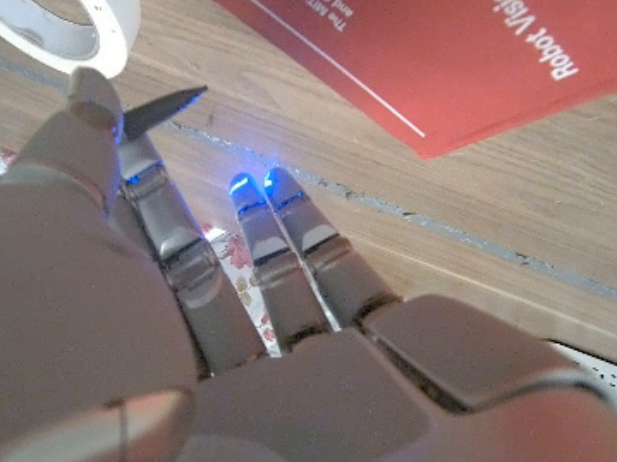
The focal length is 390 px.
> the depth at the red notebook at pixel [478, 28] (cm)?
15.1 centimetres
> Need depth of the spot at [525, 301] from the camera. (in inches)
20.1 inches
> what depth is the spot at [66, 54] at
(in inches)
9.5 inches
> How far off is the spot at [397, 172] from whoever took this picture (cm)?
32.3 centimetres
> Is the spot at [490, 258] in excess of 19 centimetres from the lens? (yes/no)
yes
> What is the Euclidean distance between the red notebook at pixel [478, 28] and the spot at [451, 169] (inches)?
6.2 inches
